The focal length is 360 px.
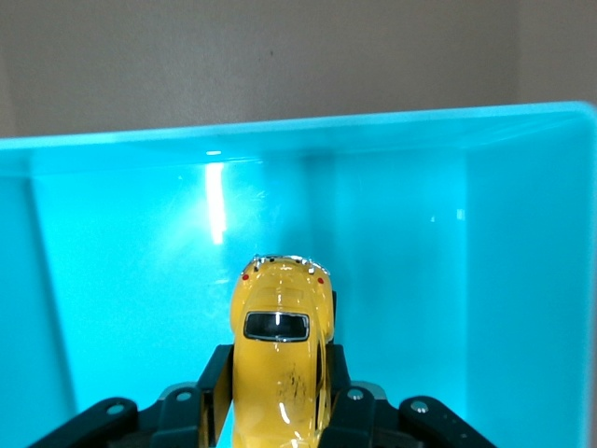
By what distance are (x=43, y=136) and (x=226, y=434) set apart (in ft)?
0.71

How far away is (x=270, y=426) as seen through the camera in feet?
0.46

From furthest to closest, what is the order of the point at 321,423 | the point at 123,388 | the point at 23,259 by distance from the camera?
the point at 123,388 → the point at 23,259 → the point at 321,423

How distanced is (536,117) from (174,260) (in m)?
0.23

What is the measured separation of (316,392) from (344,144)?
0.14m

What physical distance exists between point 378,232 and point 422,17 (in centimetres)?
14.4

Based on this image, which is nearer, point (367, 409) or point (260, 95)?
point (367, 409)

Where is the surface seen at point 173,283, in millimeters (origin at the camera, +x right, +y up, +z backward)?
(-89, -39, -253)

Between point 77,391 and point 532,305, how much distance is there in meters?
0.31

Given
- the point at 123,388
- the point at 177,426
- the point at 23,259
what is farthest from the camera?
the point at 123,388

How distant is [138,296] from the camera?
253mm

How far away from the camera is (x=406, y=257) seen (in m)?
0.26

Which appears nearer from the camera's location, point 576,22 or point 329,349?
point 329,349

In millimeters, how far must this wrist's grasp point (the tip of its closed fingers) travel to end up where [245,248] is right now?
104

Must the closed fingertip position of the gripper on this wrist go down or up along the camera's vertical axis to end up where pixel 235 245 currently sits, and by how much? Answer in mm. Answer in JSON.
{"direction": "up", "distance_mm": 50}

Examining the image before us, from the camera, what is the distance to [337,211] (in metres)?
0.25

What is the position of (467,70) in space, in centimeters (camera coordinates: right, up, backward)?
(11.0, 10.5, -23.8)

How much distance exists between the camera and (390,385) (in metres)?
0.27

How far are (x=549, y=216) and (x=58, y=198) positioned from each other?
29.4 centimetres

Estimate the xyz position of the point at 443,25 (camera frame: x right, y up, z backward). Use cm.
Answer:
(9.3, 13.2, -23.3)

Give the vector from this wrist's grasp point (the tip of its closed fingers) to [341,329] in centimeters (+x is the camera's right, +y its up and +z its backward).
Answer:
(4.0, -1.2, -10.0)

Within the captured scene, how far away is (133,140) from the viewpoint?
0.15 metres

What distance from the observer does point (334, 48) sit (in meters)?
0.23

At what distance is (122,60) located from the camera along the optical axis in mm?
227

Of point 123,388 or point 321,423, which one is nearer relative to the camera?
point 321,423

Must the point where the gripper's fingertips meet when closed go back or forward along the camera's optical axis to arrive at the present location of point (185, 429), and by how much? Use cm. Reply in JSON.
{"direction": "back", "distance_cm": 7.0}

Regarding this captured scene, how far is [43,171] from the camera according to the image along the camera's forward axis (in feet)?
0.75
